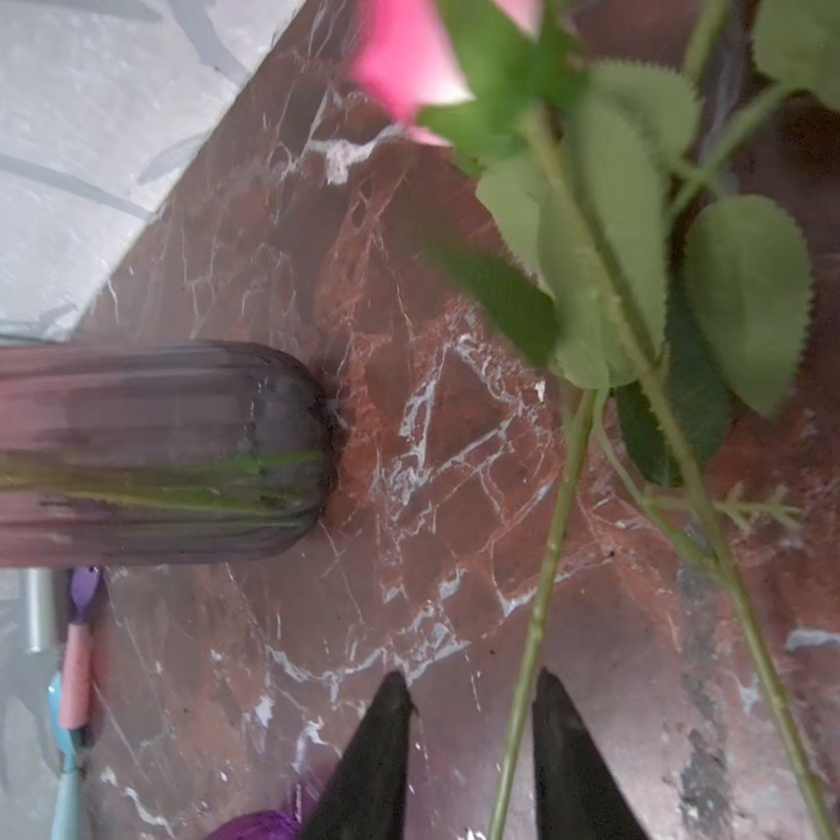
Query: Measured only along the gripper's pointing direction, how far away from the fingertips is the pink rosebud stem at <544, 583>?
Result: Roughly 0.06 meters ahead of the tips.
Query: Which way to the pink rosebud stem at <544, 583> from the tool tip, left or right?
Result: It's right for the pink rosebud stem at <544, 583>.
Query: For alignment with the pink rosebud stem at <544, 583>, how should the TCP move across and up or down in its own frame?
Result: It's 0.03 meters to the right and 0.03 meters down.
